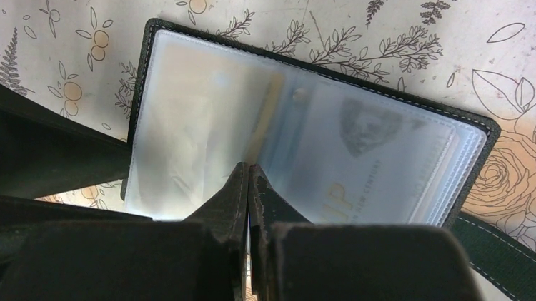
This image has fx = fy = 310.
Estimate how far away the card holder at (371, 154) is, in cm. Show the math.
Physical span ≈ 15.7 cm
Edges: (132, 112), (459, 208)
Span in the image = sqrt((459 - 132)^2 + (208 - 112)^2) = 341 px
Depth = focal length * physical span / span in the image = 310 * 15.7 / 341 = 14.3 cm
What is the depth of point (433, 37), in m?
0.12
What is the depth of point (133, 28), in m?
0.16
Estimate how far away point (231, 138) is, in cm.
14.8
